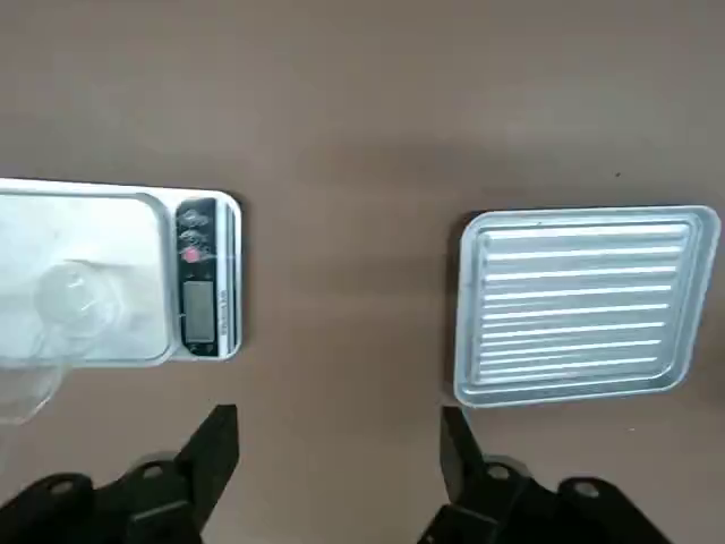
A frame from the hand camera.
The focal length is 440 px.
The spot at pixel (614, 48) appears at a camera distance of 37 cm.
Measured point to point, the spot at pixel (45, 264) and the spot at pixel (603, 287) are 49 cm apart.
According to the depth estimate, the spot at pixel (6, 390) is 39 cm from the camera.
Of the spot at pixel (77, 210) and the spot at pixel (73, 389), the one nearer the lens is the spot at pixel (77, 210).
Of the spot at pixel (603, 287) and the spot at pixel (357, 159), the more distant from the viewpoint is the spot at pixel (603, 287).
